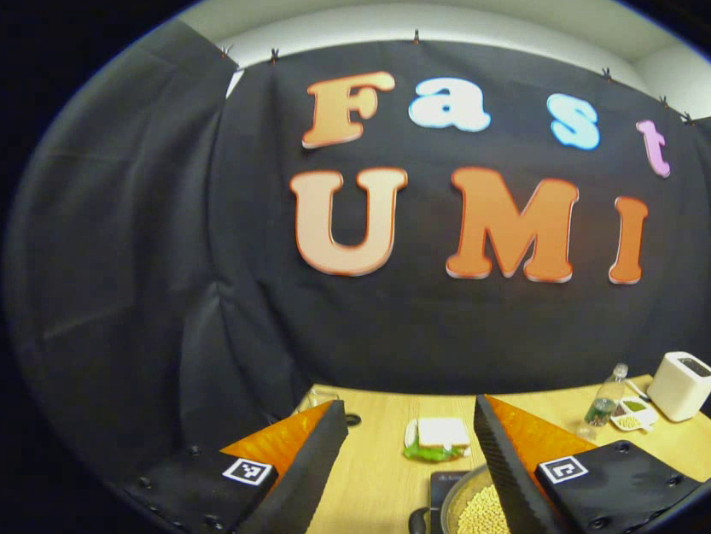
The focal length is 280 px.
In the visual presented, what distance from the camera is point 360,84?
2.308ft

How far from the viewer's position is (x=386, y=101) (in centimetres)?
68.3

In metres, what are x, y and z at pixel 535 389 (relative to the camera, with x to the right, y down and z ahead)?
(0.547, 0.436, 0.634)

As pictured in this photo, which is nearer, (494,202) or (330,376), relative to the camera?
(494,202)

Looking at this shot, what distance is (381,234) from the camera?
0.700 m

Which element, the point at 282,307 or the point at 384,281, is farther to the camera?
the point at 282,307

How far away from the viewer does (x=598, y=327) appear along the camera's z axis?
0.563m

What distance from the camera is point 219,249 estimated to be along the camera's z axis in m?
0.787

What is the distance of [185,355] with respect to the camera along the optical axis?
64.7 cm

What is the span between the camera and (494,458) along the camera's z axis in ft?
0.243

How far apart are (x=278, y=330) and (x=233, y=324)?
0.498 feet

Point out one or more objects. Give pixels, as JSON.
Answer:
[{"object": "pot", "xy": [448, 509]}]

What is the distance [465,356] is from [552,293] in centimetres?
31.9

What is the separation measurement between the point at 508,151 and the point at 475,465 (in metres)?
0.860

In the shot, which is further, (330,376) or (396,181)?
(330,376)

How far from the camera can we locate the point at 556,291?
0.592 m

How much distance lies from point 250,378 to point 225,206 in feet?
2.096

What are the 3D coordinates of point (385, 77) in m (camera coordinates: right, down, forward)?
(0.059, -0.701, 0.682)
